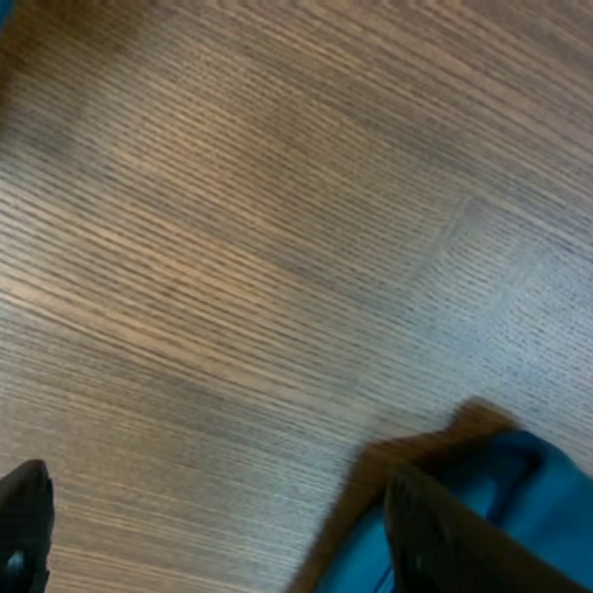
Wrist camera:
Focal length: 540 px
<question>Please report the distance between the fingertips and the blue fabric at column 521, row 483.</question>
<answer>179 mm.</answer>
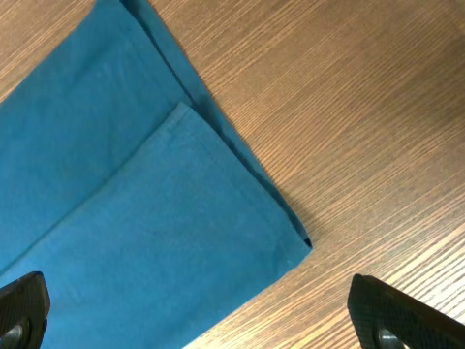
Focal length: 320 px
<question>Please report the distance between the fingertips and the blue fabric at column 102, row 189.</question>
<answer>243 mm.</answer>
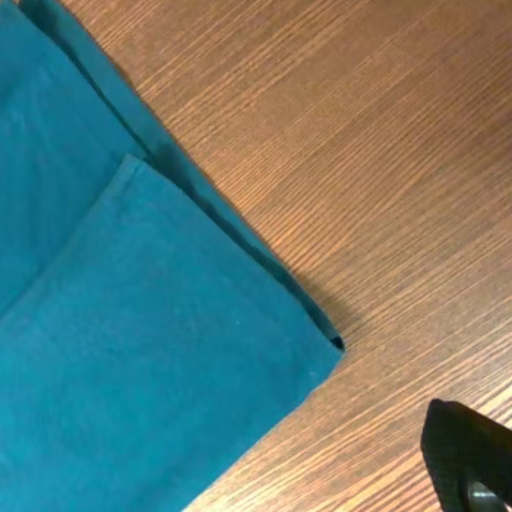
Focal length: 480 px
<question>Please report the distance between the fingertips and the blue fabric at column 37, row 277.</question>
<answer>249 mm.</answer>
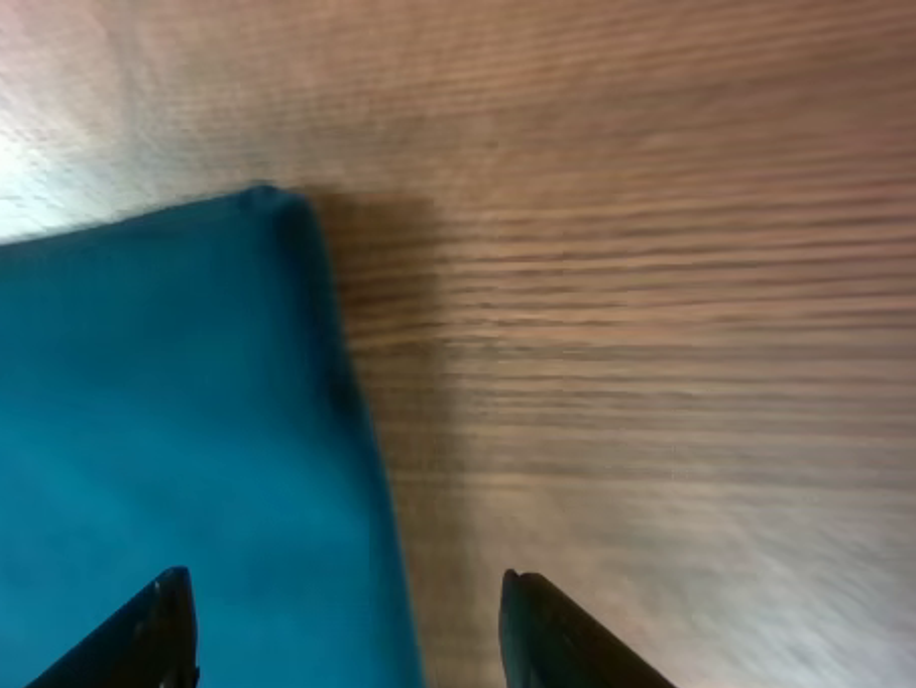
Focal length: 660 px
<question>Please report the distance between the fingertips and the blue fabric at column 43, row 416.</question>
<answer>118 mm.</answer>
